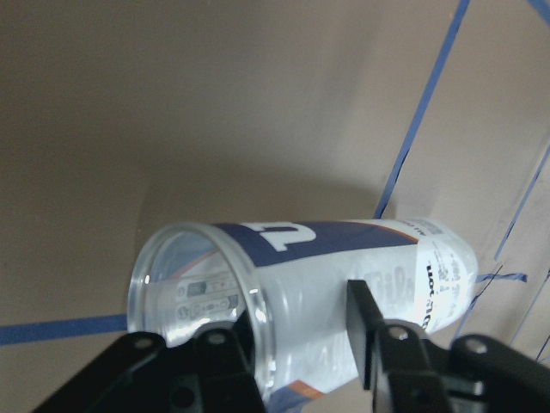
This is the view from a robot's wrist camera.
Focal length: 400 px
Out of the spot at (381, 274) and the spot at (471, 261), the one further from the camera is the spot at (471, 261).
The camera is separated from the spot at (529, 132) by 36.9cm.
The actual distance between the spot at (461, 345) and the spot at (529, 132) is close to 33.6cm.
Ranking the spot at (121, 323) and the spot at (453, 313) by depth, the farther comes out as the spot at (453, 313).
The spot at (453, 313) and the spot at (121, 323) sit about 17.4cm from each other.
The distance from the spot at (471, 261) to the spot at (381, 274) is 9.2cm.
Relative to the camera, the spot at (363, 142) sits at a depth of 23.8cm.
